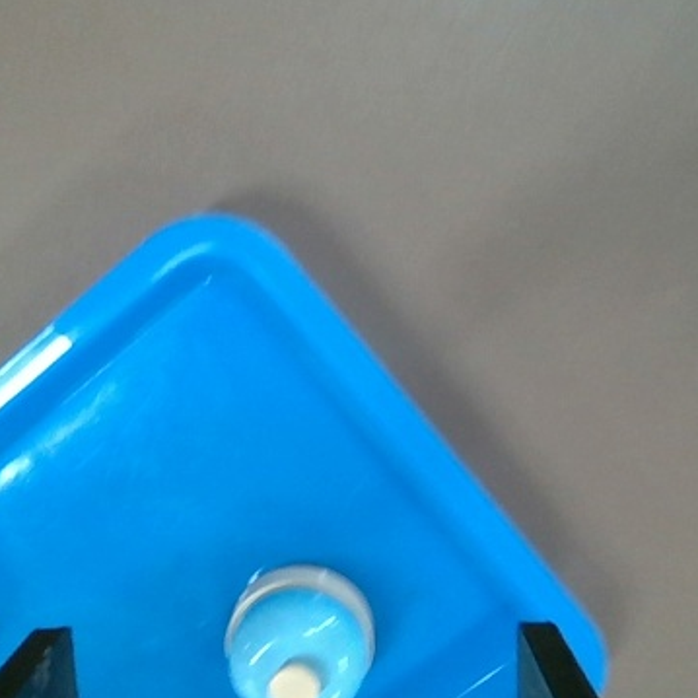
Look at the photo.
### Lining up with the blue tray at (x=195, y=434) — what's the left/right and up/down move for the gripper? Report lengths in cm. Roughly is fine.
5 left and 1 up

### With 30 cm more along my pointing direction, would I still be short of the blue tray?
No

